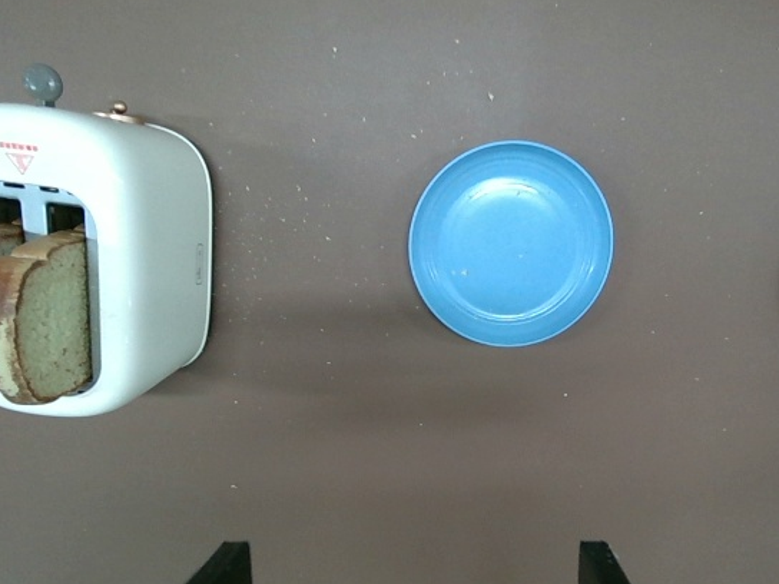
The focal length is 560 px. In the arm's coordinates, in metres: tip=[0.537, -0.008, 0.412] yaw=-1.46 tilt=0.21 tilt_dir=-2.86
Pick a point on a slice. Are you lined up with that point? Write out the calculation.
Slice: pixel (37, 285)
Spot straight below the gripper: (425, 287)
Offset right in the image ≈ -0.237 m
Offset up in the image ≈ 0.048 m
Image right, in the arm's axes = (cos(yaw), sin(yaw)) = (cos(-1.46), sin(-1.46)) = (0.111, -0.994)
Image up, in the arm's axes = (-sin(yaw), cos(yaw)) = (0.994, 0.111)
Move = offset right * image right + offset up * image up = -0.237 * (0.111, -0.994) + 0.048 * (0.994, 0.111) = (0.021, 0.241) m
Target = tip + move = (0.537, -0.008) + (0.021, 0.241) = (0.558, 0.233) m
Length of the move = sqrt(0.021^2 + 0.241^2) = 0.242 m
Lined up (within 0.02 m)? 0.242 >= 0.02, so no
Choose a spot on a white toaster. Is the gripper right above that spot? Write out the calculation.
White toaster: pixel (113, 172)
Spot straight below the gripper: (425, 287)
Offset right in the image ≈ -0.209 m
Offset up in the image ≈ 0.114 m
Image right, in the arm's axes = (cos(yaw), sin(yaw)) = (cos(-1.46), sin(-1.46)) = (0.111, -0.994)
Image up, in the arm's axes = (-sin(yaw), cos(yaw)) = (0.994, 0.111)
Move = offset right * image right + offset up * image up = -0.209 * (0.111, -0.994) + 0.114 * (0.994, 0.111) = (0.090, 0.220) m
Target = tip + move = (0.537, -0.008) + (0.090, 0.220) = (0.627, 0.212) m
Length of the move = sqrt(0.090^2 + 0.220^2) = 0.238 m
Lined up (within 0.02 m)? 0.238 >= 0.02, so no
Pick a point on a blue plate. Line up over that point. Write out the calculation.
Blue plate: pixel (511, 222)
Spot straight below the gripper: (425, 287)
Offset right in the image ≈ 0.087 m
Offset up in the image ≈ 0.060 m
Image right, in the arm's axes = (cos(yaw), sin(yaw)) = (cos(-1.46), sin(-1.46)) = (0.111, -0.994)
Image up, in the arm's axes = (-sin(yaw), cos(yaw)) = (0.994, 0.111)
Move = offset right * image right + offset up * image up = 0.087 * (0.111, -0.994) + 0.060 * (0.994, 0.111) = (0.069, -0.080) m
Target = tip + move = (0.537, -0.008) + (0.069, -0.080) = (0.606, -0.088) m
Length of the move = sqrt(0.069^2 + (-0.080)^2) = 0.106 m
Lined up to begin with (within 0.02 m)? 0.106 >= 0.02, so no
